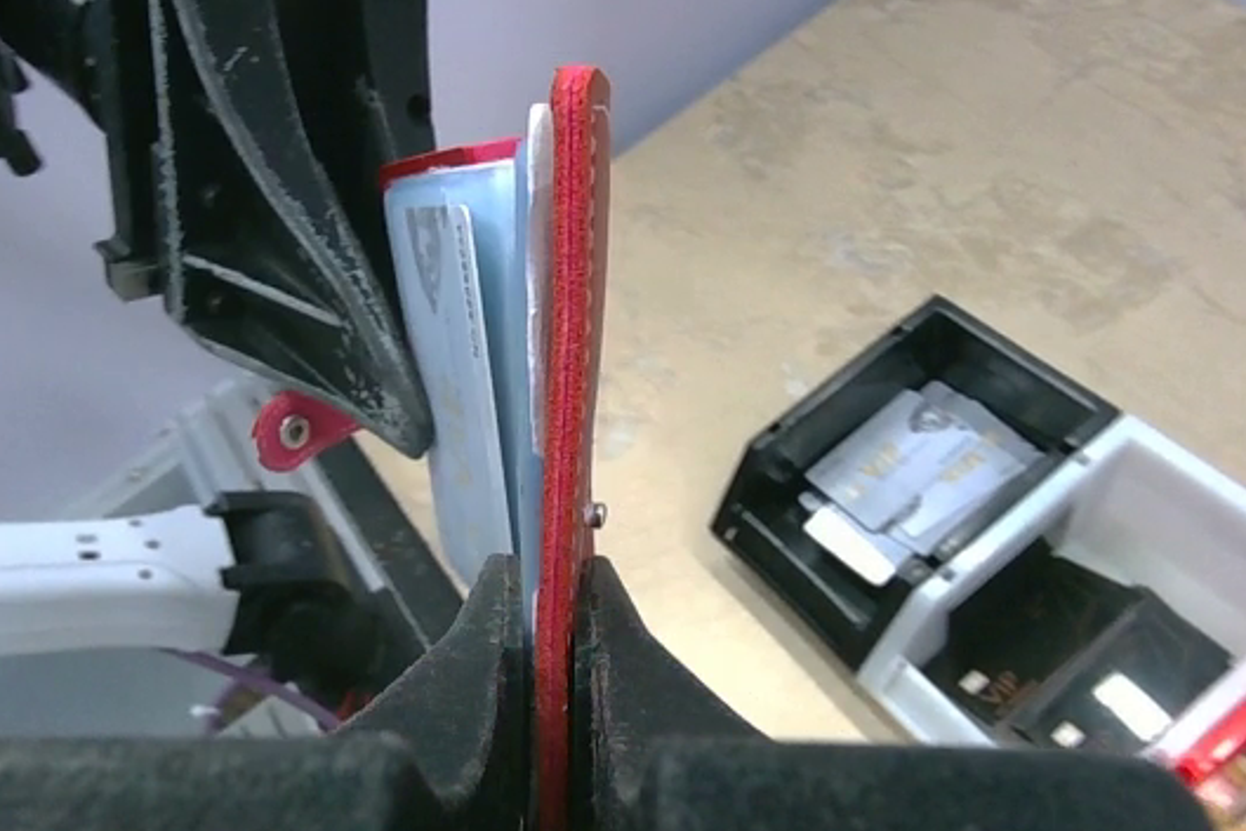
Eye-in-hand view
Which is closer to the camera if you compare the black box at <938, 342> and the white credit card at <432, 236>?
The white credit card.

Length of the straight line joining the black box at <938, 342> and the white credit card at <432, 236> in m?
About 0.429 metres.

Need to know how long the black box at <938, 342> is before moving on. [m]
About 0.181 metres.

